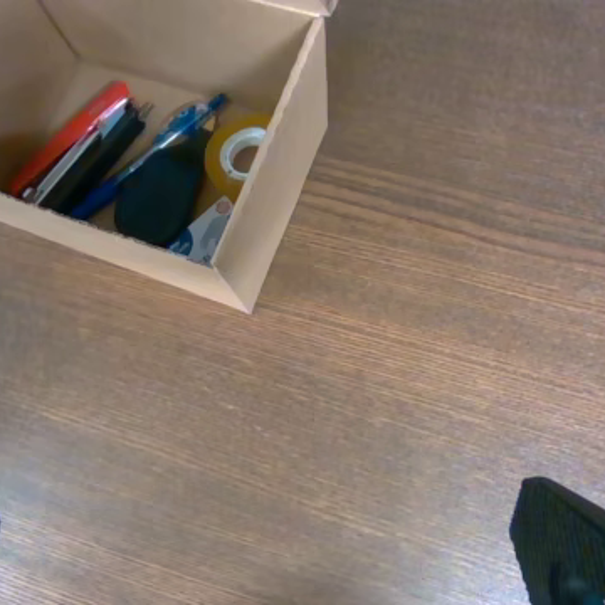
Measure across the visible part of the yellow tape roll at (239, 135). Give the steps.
Actual size ~ 4.7 cm
Opposite edges: (217, 185), (245, 118)
Size in the image = sqrt((245 - 217)**2 + (185 - 118)**2) = 73 px
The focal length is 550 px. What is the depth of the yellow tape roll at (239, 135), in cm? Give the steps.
Depth = focal length * actual size / size in the image = 550 * 4.7 / 73 = 35.4 cm
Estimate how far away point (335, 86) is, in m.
0.360
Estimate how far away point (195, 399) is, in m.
0.329
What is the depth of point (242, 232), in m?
0.256
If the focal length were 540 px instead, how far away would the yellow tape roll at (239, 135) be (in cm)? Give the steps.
Depth = focal length * actual size / size in the image = 540 * 4.7 / 73 = 34.8 cm
